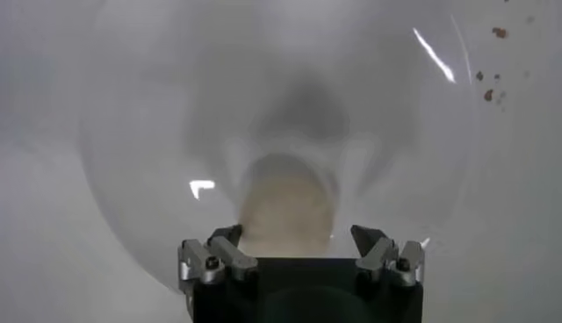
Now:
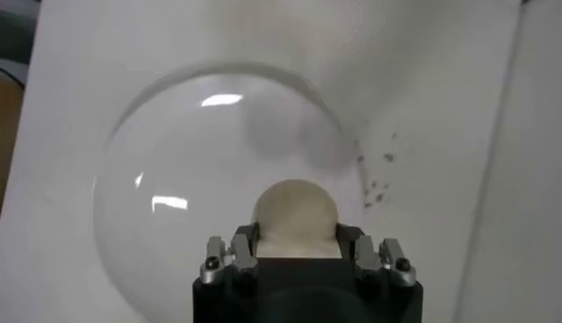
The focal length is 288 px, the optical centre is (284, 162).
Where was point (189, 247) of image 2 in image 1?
[229, 191]
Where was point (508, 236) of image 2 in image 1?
out of view
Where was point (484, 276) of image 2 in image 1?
out of view
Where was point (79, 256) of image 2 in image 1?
[81, 220]
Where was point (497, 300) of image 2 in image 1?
out of view
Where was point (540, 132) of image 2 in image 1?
out of view
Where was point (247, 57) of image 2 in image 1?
out of view
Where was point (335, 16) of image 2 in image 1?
out of view
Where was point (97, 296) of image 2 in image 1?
[115, 271]
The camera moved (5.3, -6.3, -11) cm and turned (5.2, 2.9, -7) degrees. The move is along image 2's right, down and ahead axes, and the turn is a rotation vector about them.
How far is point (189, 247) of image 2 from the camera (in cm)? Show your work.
Match in image 1: (229, 191)
Lens distortion: small
With the camera's turn undone = (229, 191) rotated by (-5.2, -2.9, 7) degrees = (208, 210)
Shift in y = 210 − 247 = -37 px
Pixels from centre = 210 − 162 = 48 px
Depth = (focal length × move down − pixels from centre × move ahead) ÷ shift = (288 × (-6.3) − 48 × (-11)) ÷ (-37) = (-1814.4 − (-528)) ÷ (-37) = -1286.4 ÷ (-37) = 34.8 cm
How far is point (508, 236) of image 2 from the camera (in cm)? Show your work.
Match in image 1: out of view, so can't triangulate
Depth by eye ≈ 37.1 cm
